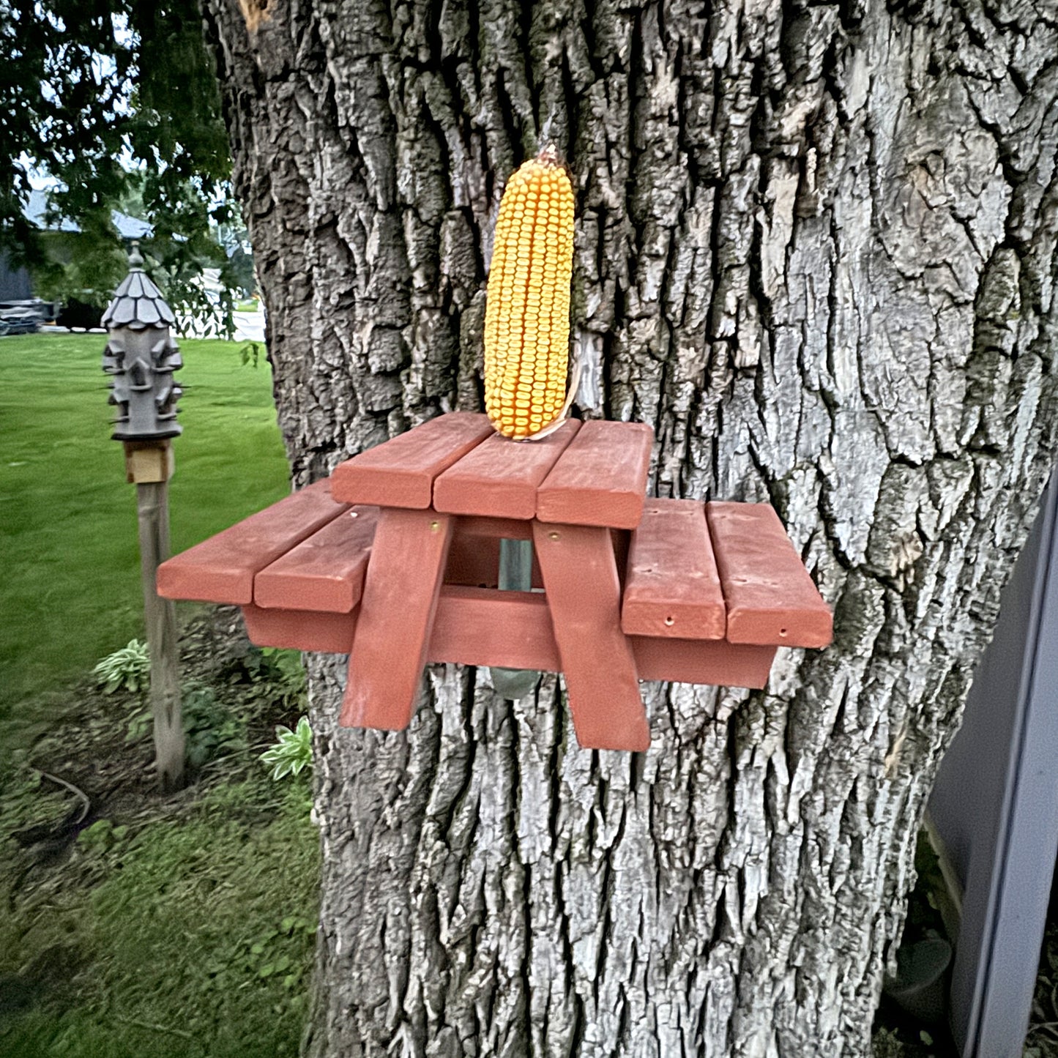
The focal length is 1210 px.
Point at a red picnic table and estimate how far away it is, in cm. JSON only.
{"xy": [444, 565], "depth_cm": 69.5}
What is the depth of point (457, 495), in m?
0.655
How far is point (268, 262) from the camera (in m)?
0.990
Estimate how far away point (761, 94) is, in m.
0.833
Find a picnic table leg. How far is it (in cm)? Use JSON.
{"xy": [592, 636], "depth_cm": 69.2}
